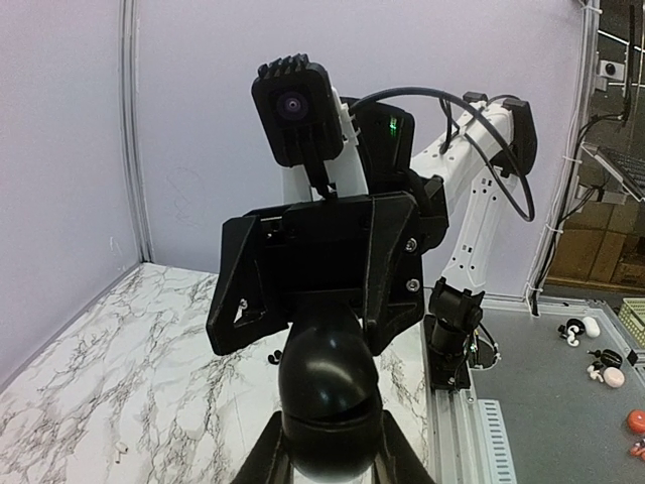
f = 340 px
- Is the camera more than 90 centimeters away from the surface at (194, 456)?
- No
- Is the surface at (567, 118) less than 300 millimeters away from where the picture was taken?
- No
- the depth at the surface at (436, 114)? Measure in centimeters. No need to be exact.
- 62 centimeters
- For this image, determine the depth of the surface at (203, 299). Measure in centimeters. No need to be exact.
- 69 centimeters
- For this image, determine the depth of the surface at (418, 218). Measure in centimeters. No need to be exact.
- 16 centimeters
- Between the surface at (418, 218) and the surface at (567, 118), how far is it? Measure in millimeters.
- 660 millimeters
